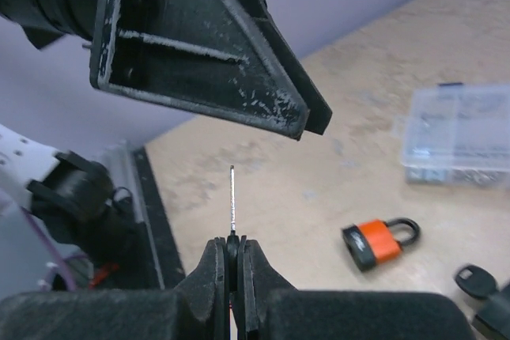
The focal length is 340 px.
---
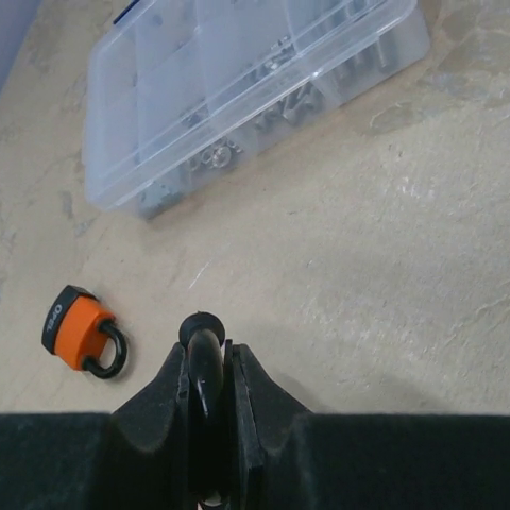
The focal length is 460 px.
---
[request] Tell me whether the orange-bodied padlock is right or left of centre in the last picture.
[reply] left
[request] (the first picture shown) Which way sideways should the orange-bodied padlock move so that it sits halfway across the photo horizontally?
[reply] left
